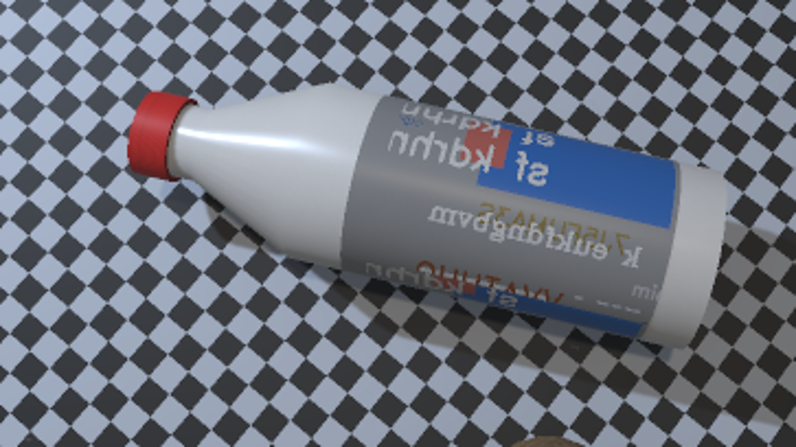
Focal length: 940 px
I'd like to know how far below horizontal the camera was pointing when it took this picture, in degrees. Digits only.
80

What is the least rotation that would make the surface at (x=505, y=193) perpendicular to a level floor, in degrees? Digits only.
88

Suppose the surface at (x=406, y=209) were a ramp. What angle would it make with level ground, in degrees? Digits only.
20

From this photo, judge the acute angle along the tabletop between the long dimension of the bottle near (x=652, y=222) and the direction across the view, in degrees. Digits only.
14

